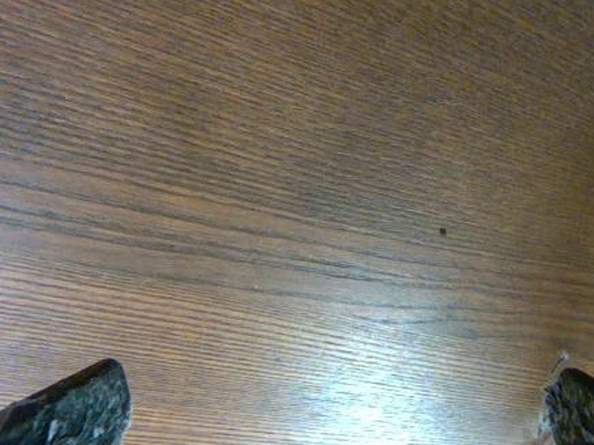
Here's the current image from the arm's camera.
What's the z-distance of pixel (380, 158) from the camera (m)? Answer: ~0.148 m.
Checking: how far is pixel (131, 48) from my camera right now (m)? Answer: ~0.128 m.
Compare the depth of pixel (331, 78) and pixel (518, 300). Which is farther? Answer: Pixel (518, 300).
